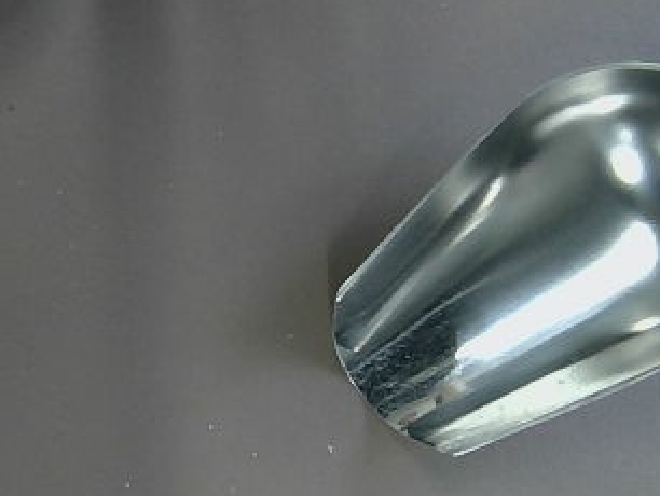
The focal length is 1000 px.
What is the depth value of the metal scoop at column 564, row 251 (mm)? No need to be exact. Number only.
342

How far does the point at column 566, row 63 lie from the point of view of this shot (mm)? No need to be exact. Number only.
374

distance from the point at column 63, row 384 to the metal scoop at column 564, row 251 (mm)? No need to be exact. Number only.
181

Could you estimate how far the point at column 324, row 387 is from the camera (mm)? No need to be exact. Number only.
360

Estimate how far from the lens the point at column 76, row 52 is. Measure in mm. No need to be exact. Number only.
365

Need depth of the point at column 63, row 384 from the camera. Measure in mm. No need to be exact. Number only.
355

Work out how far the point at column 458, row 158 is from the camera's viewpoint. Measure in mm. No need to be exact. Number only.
370

